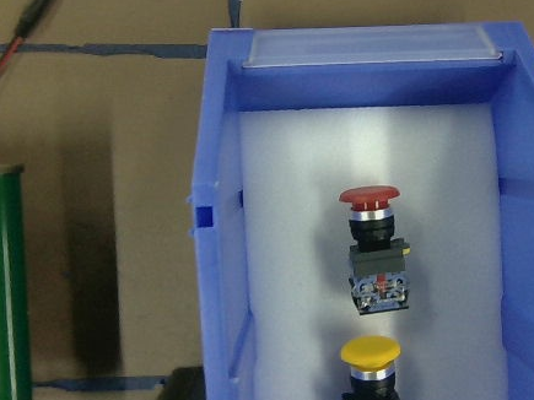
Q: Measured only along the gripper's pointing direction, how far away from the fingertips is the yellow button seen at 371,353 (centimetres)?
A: The yellow button seen at 371,353: 19.4 centimetres.
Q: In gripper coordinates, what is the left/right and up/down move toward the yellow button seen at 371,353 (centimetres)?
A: It's 1.1 centimetres to the right and 7.9 centimetres down in the gripper's frame.
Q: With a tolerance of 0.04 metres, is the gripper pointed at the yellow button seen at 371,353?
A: Nope.
